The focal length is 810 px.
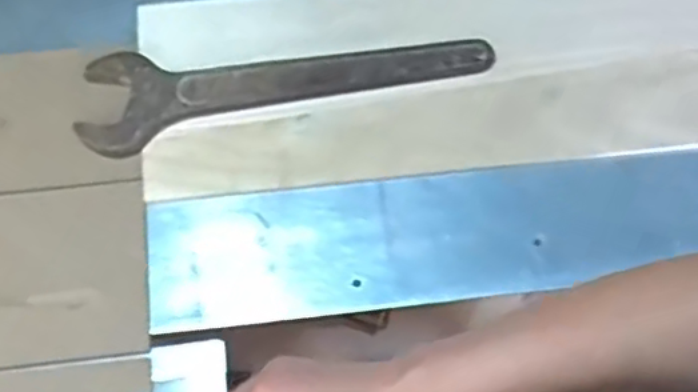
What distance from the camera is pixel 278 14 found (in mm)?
750

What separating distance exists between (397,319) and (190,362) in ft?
0.535

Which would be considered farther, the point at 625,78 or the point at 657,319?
the point at 625,78

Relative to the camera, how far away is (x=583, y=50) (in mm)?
733

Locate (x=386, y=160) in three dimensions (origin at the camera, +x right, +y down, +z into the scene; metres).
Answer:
(0.031, -0.029, 0.682)

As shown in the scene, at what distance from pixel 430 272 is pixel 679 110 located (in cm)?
26.8

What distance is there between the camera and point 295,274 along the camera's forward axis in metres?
0.641

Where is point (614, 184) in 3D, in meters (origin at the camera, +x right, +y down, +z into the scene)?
(0.223, -0.009, 0.687)

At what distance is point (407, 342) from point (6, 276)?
1.046 feet

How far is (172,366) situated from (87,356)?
0.064 metres

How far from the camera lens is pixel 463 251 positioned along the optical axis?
0.655 metres

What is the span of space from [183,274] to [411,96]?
0.243m

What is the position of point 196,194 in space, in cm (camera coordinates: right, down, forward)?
(-12.5, -0.2, 66.2)

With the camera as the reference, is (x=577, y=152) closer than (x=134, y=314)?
No

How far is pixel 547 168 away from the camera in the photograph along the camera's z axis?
0.690m

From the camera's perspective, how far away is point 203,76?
27.16 inches

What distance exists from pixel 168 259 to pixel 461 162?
0.833ft

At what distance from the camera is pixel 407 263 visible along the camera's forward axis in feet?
2.130

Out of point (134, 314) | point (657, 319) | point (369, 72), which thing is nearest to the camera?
point (657, 319)

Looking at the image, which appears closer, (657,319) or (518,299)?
(657,319)

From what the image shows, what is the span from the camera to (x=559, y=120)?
0.702 metres

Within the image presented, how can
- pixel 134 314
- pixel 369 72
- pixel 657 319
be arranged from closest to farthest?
pixel 657 319 < pixel 134 314 < pixel 369 72

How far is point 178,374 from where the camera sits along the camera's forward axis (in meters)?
0.605
